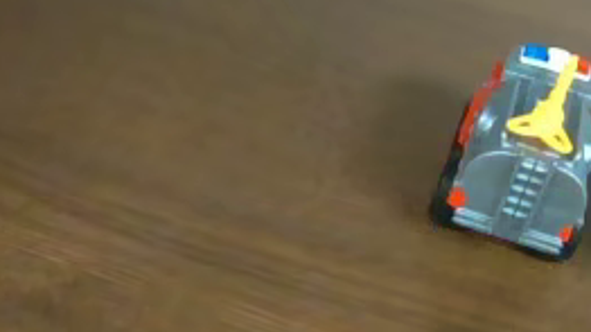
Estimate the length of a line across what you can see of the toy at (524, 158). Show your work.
Real size ≈ 8.4 cm
Endpoints: (500, 238), (558, 48)
Size in the image = √((558 − 500)² + (238 − 48)²) = 199 px
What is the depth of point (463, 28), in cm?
45.8
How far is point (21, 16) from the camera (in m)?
0.399
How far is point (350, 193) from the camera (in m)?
0.336
